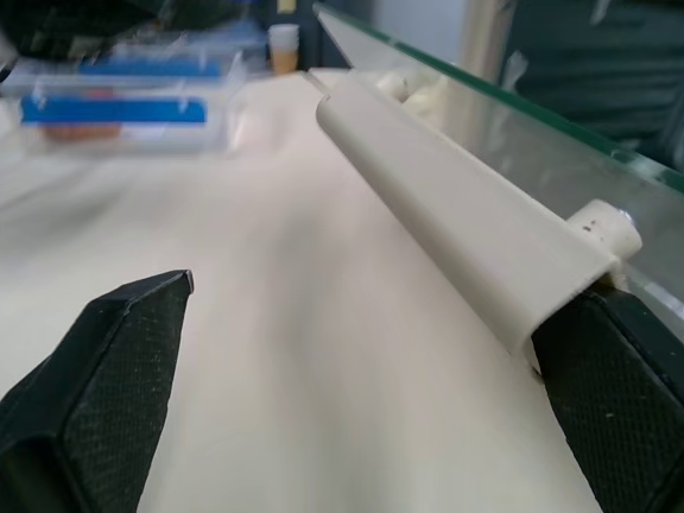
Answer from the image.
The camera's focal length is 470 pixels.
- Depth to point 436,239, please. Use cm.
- 9.6 cm
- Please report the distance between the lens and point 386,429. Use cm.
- 19.8 cm
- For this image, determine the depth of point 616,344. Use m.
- 0.068 m
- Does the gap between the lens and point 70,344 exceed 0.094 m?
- no
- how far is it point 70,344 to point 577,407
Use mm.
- 78 mm
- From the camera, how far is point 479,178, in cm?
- 9.9 cm
